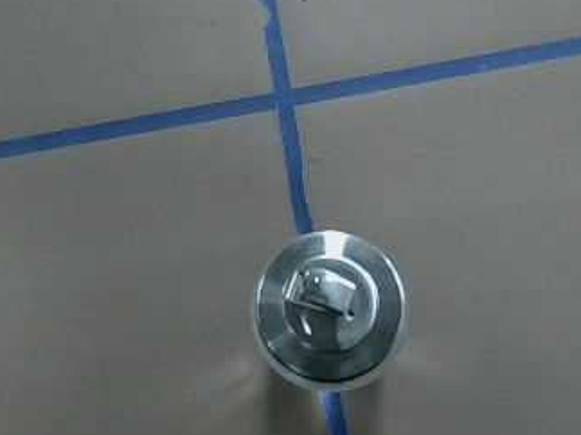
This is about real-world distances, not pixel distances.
distance from the spot at (x=38, y=62) to the spot at (x=333, y=121) is roughly 17.6 cm
In camera coordinates, the spot at (x=38, y=62) has a depth of 48.0 cm.
The distance separating the spot at (x=143, y=126) and the spot at (x=475, y=180) is roughly 18.9 cm.
The distance between the camera and the spot at (x=29, y=11) comes out to 48.5 cm.
Relative to the camera, the spot at (x=475, y=180) sits at a depth of 46.2 cm.
